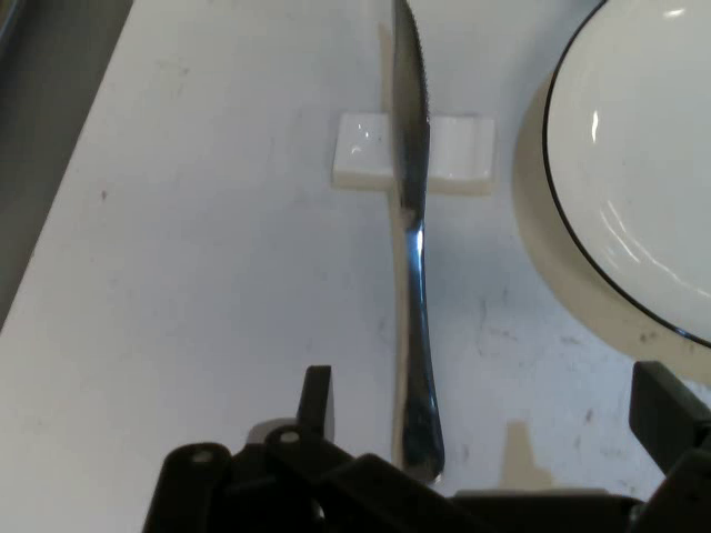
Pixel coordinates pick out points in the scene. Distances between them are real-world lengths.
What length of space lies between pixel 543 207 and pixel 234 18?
0.192m

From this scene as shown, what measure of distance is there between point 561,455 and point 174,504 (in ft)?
0.686

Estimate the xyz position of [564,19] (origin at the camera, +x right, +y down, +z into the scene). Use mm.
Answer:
(103, -122, 335)

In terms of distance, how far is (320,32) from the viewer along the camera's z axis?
0.353 m

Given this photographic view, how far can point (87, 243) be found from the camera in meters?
0.339

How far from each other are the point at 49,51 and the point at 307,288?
8.17 inches

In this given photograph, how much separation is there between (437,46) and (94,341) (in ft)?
0.730

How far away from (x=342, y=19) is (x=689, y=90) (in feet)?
0.564

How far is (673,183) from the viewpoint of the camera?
299 millimetres

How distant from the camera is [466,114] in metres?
0.328

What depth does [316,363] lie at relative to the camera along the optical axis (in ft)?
0.997

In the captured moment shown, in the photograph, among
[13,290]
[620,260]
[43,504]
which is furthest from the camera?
[13,290]

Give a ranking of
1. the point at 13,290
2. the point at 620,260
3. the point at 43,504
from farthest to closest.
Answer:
1. the point at 13,290
2. the point at 43,504
3. the point at 620,260

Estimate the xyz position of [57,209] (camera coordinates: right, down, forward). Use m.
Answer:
(-0.152, -0.029, 0.346)

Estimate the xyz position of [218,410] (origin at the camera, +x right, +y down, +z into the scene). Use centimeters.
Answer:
(-6.2, 6.6, 30.5)

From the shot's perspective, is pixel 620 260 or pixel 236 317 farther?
pixel 236 317

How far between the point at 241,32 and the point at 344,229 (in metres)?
0.127

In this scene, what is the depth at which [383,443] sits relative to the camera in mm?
291

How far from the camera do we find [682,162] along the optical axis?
0.301 meters

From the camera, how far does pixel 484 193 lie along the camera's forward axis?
0.314 metres

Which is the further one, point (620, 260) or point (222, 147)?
point (222, 147)

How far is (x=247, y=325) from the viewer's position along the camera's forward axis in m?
0.315
